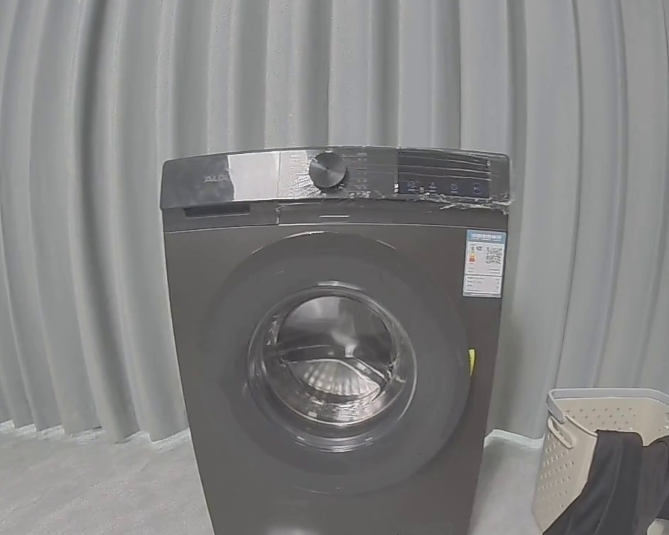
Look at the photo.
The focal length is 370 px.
| camera range to the spot at pixel (223,503) (inches) | 26.7 |
| the spot at pixel (633,411) compared to the spot at pixel (502,112), nearer | spot at pixel (633,411) |
| distance camera to the spot at pixel (583,320) (inches) | 44.0 |
| point-to-point distance the spot at pixel (130,128)–the spot at pixel (223,503) (inches) | 45.9 |
| the spot at pixel (51,444) camera distance (inches) | 46.8 |
| the spot at pixel (454,138) distance from lens (inches) | 44.2 |
| distance from the spot at pixel (502,112) to the spot at pixel (583,320) (inches) | 28.9 |
